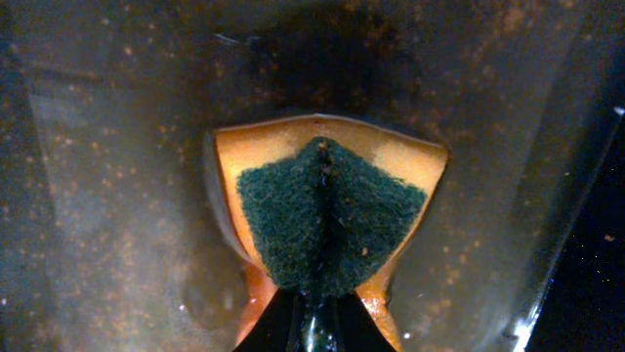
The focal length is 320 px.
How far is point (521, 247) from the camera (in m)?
0.097
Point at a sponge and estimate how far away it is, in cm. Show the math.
Location: (330, 210)
Opposite edges: (240, 176), (386, 258)
Apparent size = √((386 − 240)² + (258 − 176)²) = 167 px
Actual size ≈ 4.1 cm
Distance from the camera = focal length × actual size / apparent size = 320 × 4.1 / 167 = 7.9 cm
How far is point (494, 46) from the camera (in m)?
0.079
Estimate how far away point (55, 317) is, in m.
0.104
